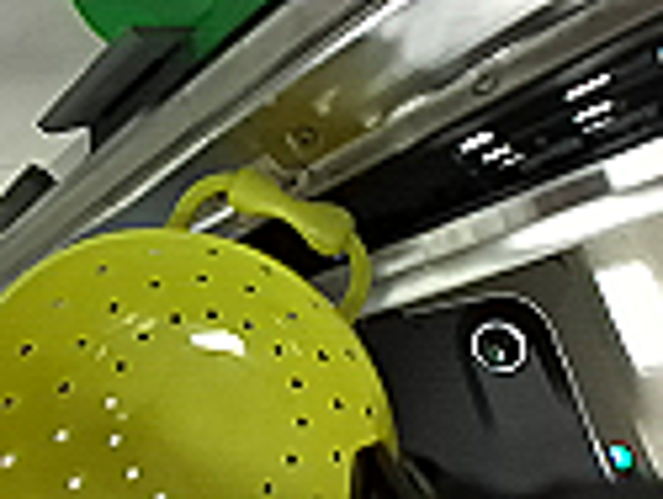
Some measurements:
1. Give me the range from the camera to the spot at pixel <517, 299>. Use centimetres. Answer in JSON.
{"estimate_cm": 49.5}
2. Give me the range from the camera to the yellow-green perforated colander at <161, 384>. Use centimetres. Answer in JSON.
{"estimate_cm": 19.3}
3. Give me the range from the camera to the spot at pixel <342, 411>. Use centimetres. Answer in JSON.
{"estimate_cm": 18.6}
